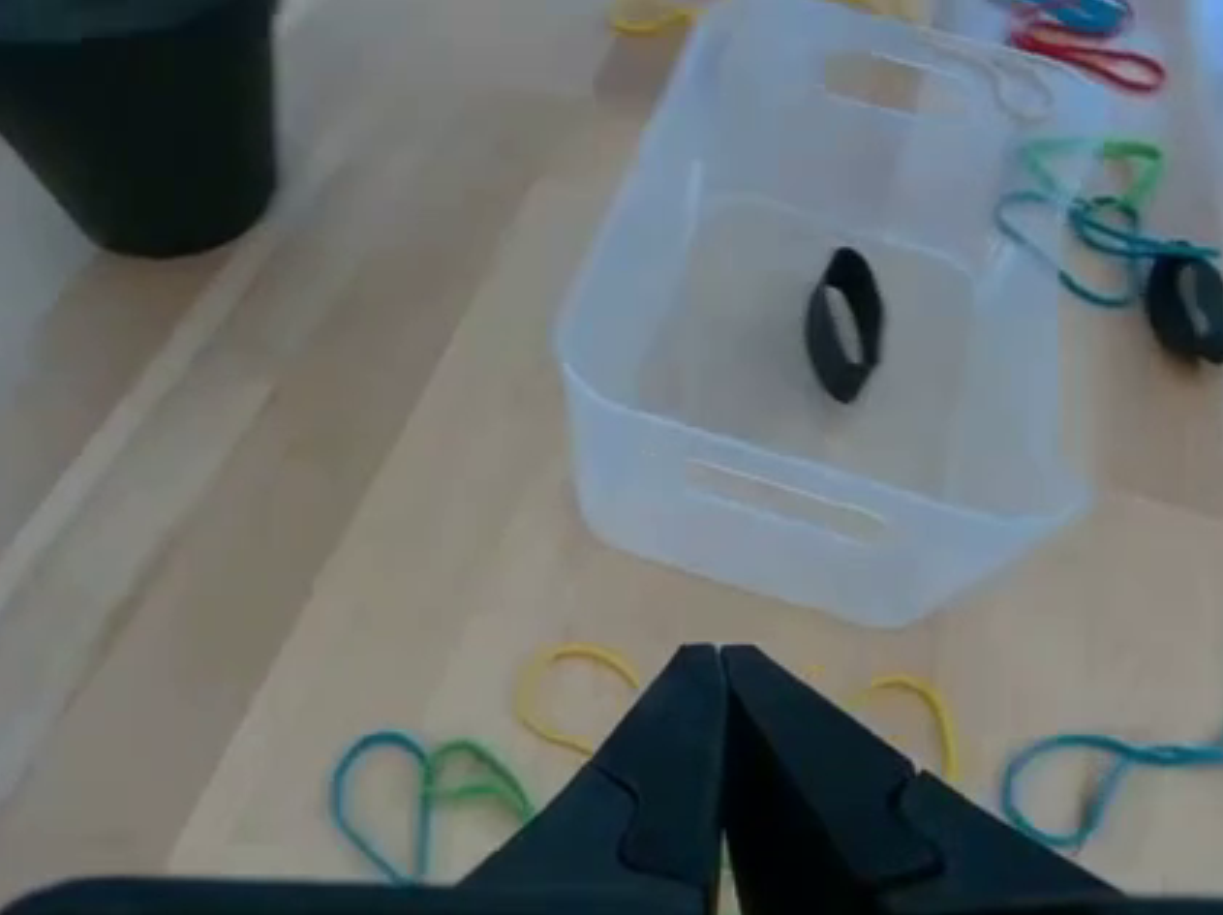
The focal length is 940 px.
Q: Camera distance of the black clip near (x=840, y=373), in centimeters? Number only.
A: 33.0
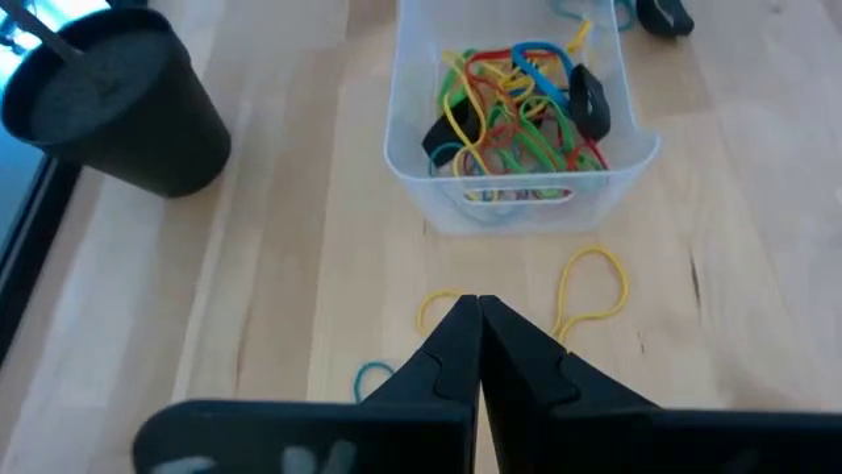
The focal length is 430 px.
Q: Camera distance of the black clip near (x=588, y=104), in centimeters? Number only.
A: 27.2
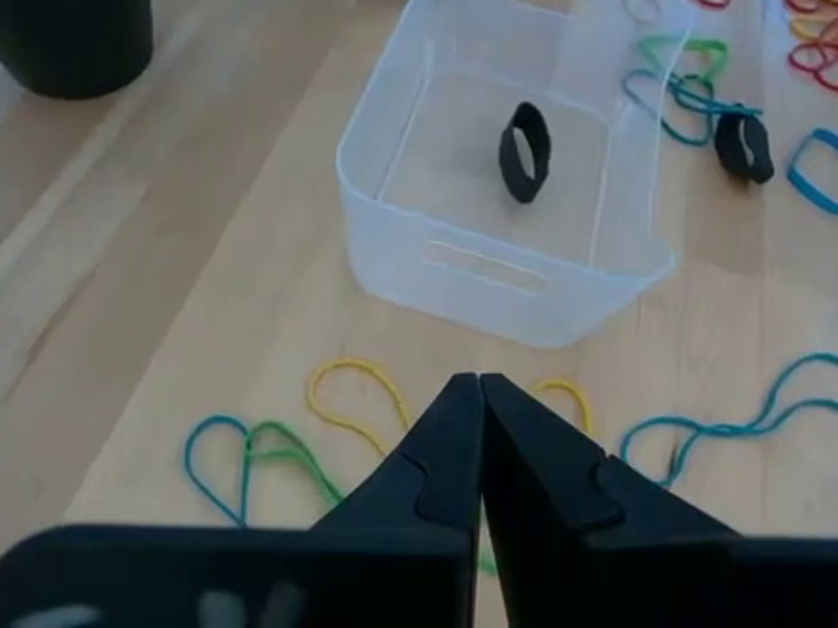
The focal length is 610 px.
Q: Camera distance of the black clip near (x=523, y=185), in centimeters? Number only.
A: 33.2
